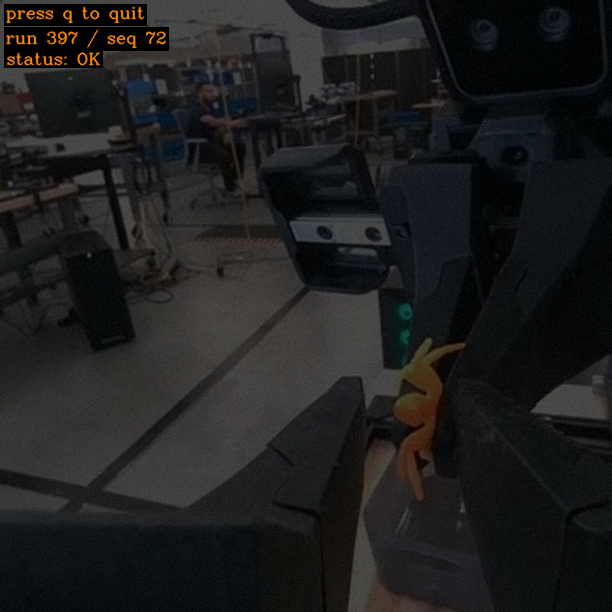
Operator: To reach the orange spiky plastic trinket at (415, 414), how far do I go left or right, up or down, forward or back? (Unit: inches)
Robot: 0.0 inches to the right, then 0.2 inches down, then 0.3 inches forward
